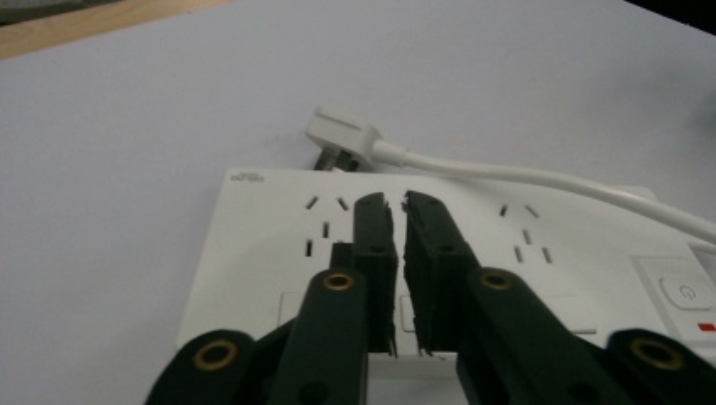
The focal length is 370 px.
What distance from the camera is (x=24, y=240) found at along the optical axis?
0.167 metres

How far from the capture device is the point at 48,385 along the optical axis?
13.2cm

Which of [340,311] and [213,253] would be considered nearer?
[340,311]

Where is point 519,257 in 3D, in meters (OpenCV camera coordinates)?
(0.068, 0.023, 0.154)

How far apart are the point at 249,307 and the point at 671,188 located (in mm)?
252

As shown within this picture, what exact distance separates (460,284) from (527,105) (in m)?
0.231

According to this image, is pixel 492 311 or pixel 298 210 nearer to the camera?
pixel 492 311

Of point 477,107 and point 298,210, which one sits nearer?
point 298,210

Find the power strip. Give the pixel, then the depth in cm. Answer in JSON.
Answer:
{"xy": [495, 253], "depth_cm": 15.4}

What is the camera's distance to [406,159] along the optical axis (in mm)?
180

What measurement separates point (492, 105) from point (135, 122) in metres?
0.235

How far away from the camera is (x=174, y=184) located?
0.194m

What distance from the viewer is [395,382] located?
142mm

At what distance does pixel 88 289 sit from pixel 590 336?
0.660 feet

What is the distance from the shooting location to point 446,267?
0.255 feet

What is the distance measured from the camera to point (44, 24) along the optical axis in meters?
0.311

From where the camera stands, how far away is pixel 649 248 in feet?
0.532

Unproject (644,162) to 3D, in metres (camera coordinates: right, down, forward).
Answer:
(0.184, -0.026, 0.234)
